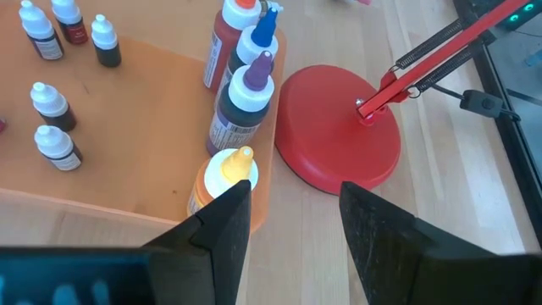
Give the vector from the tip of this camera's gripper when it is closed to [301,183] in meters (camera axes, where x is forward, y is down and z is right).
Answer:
(0.159, 0.012, 0.020)

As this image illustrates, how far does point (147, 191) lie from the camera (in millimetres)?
216

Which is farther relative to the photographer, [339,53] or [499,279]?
[339,53]

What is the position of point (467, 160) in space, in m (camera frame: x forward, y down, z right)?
(0.371, 0.012, 0.268)

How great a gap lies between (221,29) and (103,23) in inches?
3.68

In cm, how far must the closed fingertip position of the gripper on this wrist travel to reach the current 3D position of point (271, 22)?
12.2

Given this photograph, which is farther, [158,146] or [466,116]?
[466,116]

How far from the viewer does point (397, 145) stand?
11.63 inches

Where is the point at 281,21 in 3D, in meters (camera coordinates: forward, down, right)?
(0.353, -0.168, 0.015)

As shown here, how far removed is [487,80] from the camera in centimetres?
46.0

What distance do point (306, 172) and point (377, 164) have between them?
0.075 m

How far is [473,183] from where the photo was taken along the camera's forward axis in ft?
1.171

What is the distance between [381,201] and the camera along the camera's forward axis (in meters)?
0.086

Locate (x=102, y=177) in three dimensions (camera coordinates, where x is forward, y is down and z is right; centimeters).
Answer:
(20.9, 2.0, -12.8)

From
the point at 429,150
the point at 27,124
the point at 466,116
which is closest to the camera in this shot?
the point at 27,124

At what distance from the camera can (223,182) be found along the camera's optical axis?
5.55 inches

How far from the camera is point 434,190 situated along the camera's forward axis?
1.074 ft

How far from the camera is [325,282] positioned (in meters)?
0.237

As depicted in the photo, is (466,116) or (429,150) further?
(466,116)

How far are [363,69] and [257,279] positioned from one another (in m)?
0.296

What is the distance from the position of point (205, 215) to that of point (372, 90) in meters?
0.292

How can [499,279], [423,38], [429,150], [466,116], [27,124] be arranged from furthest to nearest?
[423,38] > [466,116] > [429,150] > [27,124] > [499,279]

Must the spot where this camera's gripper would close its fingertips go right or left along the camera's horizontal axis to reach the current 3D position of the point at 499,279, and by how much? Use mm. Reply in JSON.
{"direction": "right", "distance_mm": 24}

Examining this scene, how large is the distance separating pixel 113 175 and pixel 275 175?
13.6cm

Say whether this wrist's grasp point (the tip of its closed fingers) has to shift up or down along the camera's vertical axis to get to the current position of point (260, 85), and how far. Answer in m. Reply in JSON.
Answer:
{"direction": "up", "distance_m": 0.059}

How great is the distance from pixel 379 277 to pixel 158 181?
19.0cm

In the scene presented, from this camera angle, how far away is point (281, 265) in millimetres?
230
